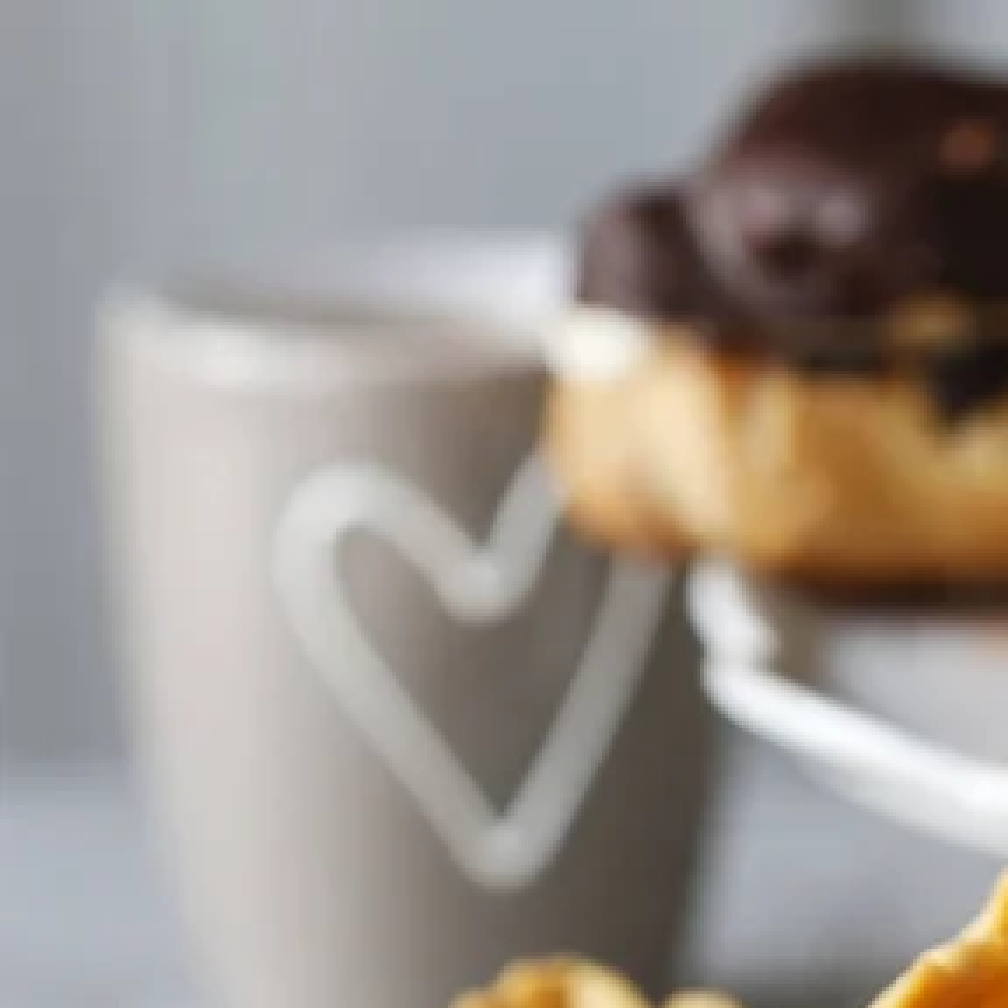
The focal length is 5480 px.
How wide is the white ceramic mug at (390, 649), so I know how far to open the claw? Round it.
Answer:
To fit around the white ceramic mug at (390, 649), the fingers should spread 7 cm.
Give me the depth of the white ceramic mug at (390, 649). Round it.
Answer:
The white ceramic mug at (390, 649) lies at roughly 74 cm from the camera.
